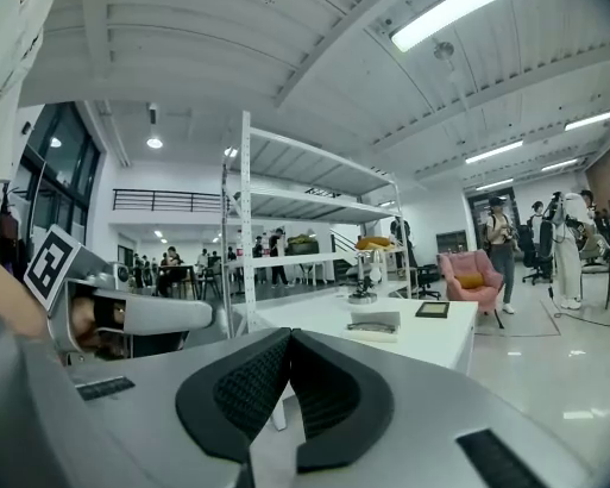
Q1. Would you say pixel (425,155) is behind pixel (395,108), depth-wise, from the camera's view? Reply YES or NO.
A1. YES

Q2. Compare the depth of pixel (175,200) and pixel (327,202). Which is farther?
A2. Pixel (175,200)

Q3. Which sits in front relative to the camera, pixel (243,106) or pixel (246,185)?
A3. Pixel (246,185)

Q4. i need the depth for pixel (270,168)
In meters, please.
A4. 1.54 m

